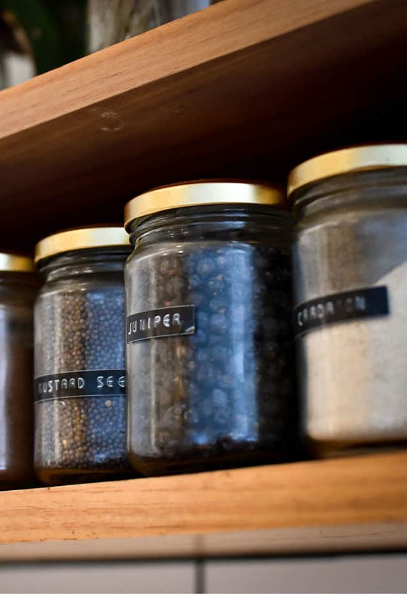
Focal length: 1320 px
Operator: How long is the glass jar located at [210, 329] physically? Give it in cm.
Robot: 9.4
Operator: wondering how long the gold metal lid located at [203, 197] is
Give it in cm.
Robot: 5.4
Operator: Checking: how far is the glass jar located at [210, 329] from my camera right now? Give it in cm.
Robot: 42.8
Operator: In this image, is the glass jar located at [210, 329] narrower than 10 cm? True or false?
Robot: true
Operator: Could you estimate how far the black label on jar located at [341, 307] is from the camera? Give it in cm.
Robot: 40.0
